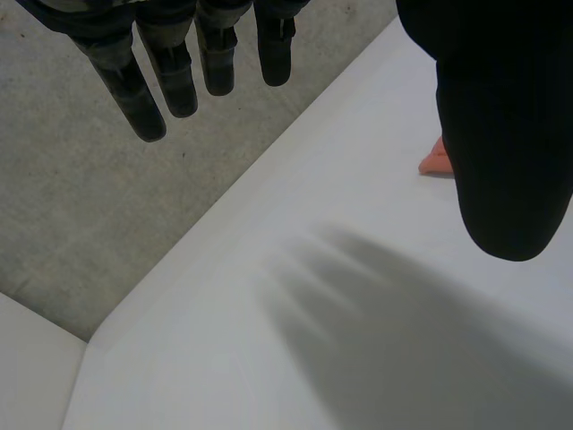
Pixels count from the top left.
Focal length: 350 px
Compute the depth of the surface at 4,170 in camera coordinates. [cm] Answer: 53.1 centimetres.
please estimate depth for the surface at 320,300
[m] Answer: 0.252 metres.
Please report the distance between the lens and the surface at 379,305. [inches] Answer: 8.3 inches.
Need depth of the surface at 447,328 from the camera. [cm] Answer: 17.1 centimetres.
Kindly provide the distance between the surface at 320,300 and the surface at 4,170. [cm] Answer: 55.1 centimetres.
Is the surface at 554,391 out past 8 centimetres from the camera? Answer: Yes.
